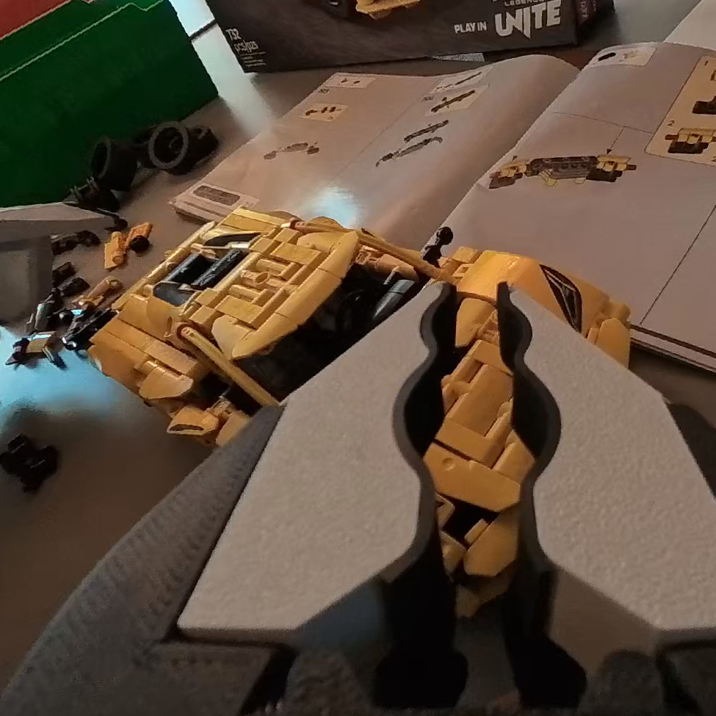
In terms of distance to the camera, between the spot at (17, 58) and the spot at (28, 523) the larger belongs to the spot at (17, 58).
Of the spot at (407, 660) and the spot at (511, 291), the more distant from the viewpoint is the spot at (407, 660).
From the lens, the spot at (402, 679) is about 7.4 inches away.
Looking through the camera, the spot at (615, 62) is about 12.4 inches away.
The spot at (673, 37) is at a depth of 13.6 inches.
